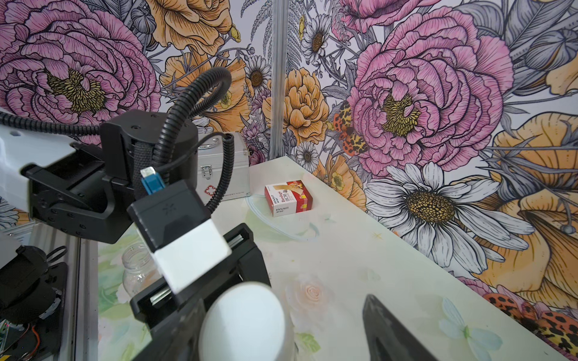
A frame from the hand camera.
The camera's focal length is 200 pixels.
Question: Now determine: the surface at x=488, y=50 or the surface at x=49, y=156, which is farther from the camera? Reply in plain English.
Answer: Farther: the surface at x=488, y=50

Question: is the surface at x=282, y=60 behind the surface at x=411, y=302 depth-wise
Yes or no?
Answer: Yes.

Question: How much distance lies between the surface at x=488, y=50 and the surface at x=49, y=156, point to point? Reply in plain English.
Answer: About 63.9cm, straight-line.

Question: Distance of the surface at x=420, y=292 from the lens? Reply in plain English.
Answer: Somewhere near 46.8cm.

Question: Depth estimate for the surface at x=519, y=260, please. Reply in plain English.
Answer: The camera is 40.4cm from the surface at x=519, y=260.

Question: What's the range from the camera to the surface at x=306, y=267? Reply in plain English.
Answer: 50.0cm.

